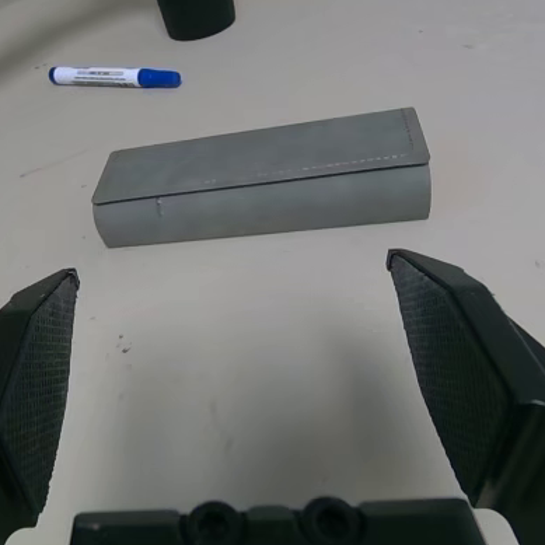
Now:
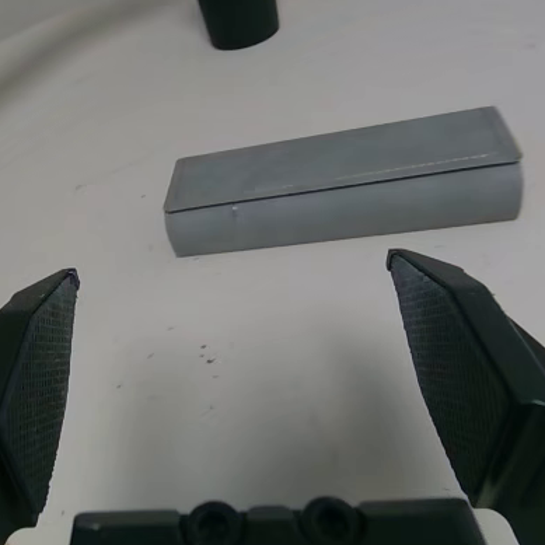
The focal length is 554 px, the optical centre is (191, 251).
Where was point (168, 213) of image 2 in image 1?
[96, 205]
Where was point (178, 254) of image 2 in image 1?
[108, 245]
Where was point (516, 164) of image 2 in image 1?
[425, 166]
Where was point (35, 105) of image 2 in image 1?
out of view
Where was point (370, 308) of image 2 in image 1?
[282, 302]
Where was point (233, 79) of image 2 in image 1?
[184, 72]
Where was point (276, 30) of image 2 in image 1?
[232, 22]
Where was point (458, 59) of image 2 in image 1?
[399, 59]
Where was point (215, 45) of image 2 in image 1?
[171, 37]
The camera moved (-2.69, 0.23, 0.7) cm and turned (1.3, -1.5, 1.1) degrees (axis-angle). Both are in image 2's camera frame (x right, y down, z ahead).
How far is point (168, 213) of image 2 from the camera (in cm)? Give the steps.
Same point in image 1: (96, 205)
Lens distortion: small
Without the rotation = (96, 205) rotated by (-1.3, 1.5, -1.1) degrees = (110, 219)
Parallax in x = 110 - 168 = -58 px
Pixels from centre = 110 - 191 = -81 px
Depth = (focal length · move right - pixels from centre · move ahead) / parallax = (554 · (-2.69) - (-81) · 0.7) / (-58) = (-1490.26 - (-56.7)) / (-58) = -1433.56 / (-58) = 24.7 cm
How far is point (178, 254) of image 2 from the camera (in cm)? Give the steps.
Same point in image 1: (108, 245)
Lens distortion: small
Without the rotation = (108, 245) rotated by (-1.3, 1.5, -1.1) degrees = (123, 259)
Parallax in x = 123 - 178 = -55 px
Pixels from centre = 123 - 191 = -68 px
Depth = (focal length · move right - pixels from centre · move ahead) / parallax = (554 · (-2.69) - (-68) · 0.7) / (-55) = (-1490.26 - (-47.6)) / (-55) = -1442.66 / (-55) = 26.2 cm
